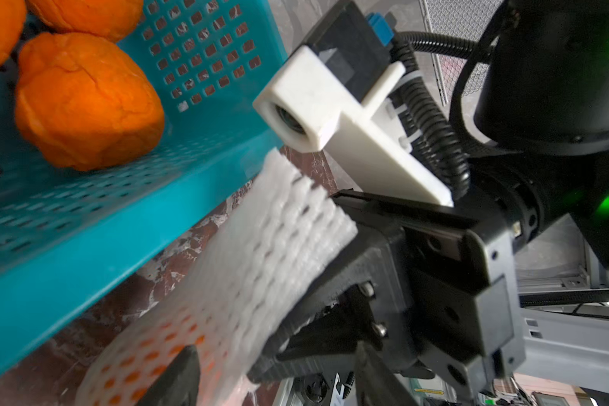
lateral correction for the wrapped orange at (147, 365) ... left
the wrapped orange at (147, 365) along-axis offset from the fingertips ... 0.6 centimetres
